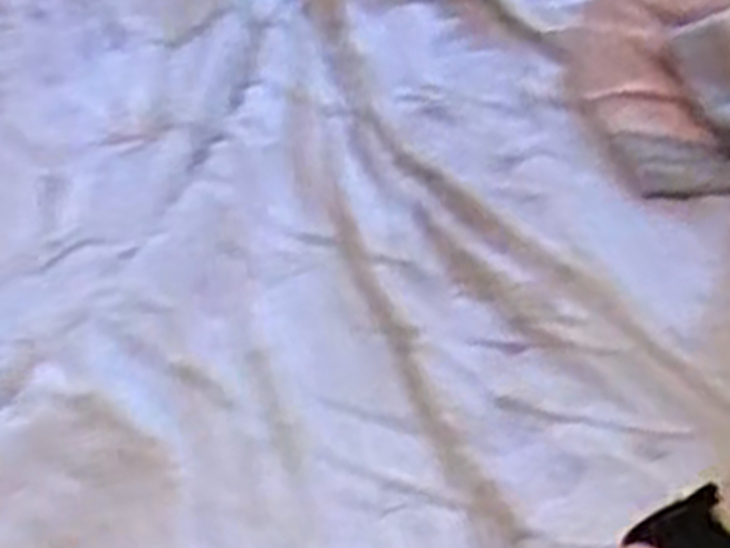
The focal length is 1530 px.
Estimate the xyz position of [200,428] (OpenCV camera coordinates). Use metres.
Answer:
(-0.119, 0.111, 1.106)

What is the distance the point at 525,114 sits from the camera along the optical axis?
1402 millimetres

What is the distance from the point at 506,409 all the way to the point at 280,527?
21.1 cm

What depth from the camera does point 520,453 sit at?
1143 millimetres

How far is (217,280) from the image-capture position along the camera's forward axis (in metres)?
1.20

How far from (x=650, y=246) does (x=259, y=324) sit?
1.106ft

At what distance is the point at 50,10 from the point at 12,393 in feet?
1.56

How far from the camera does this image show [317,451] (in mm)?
1116

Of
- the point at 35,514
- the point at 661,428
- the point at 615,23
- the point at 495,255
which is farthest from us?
the point at 615,23

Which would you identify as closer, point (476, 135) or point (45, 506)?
point (45, 506)

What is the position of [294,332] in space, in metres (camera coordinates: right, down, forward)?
(-0.056, 0.046, 1.201)

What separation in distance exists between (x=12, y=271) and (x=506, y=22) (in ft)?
1.90

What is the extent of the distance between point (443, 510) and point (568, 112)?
1.431 feet

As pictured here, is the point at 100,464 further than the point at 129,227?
No

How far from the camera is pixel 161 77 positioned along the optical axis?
1363 mm

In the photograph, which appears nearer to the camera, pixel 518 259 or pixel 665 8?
pixel 518 259

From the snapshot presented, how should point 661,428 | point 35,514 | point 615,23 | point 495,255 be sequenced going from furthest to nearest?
point 615,23 → point 495,255 → point 661,428 → point 35,514

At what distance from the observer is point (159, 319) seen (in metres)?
1.16

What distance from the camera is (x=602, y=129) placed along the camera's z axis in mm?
1349

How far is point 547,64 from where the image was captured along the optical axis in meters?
1.45

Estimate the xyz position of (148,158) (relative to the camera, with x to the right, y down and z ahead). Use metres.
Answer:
(-0.182, -0.097, 1.278)

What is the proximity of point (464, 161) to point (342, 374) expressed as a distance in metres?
0.27

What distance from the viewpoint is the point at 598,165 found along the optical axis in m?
1.34
